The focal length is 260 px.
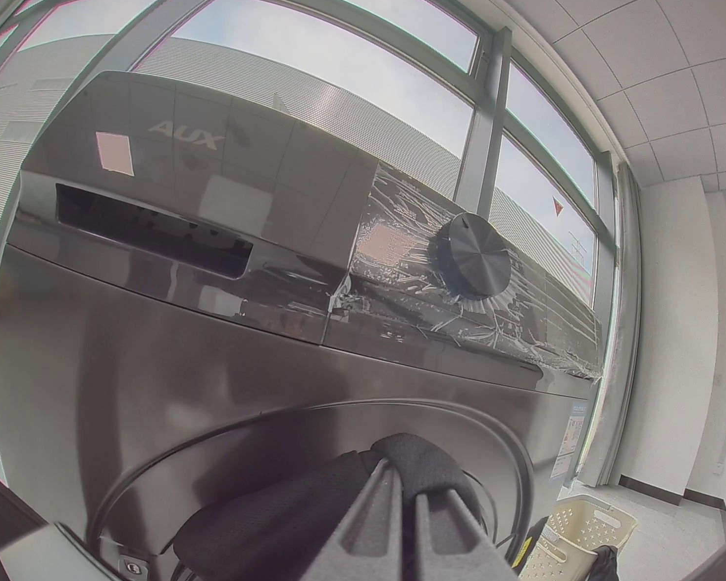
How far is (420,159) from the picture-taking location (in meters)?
1.01

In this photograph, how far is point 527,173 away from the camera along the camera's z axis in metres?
1.24

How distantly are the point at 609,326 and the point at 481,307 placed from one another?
7.314 ft

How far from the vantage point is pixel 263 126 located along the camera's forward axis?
129 mm

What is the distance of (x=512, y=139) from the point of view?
1187 mm

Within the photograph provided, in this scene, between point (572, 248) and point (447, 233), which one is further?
point (572, 248)

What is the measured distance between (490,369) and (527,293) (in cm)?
7.6

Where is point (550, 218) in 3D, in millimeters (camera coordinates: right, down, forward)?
(1138, -485, 1311)

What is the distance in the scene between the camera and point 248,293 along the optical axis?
11.8cm

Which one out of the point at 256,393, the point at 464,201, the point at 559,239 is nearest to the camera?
the point at 256,393

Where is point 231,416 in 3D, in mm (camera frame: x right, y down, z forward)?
(-67, 60, 112)

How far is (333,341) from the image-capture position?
0.13 m

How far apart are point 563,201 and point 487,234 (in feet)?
6.09

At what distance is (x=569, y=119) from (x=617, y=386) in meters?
2.19

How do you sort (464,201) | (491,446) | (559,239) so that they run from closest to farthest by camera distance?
(491,446)
(464,201)
(559,239)

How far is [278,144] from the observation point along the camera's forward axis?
130 millimetres

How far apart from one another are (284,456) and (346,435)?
0.128ft

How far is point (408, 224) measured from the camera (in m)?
0.15

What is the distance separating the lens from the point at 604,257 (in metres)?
1.55

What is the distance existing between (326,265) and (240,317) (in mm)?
48

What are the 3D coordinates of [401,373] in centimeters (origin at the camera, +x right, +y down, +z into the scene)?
(2.2, 4.9, 14.4)

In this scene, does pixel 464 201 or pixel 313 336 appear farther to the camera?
pixel 464 201
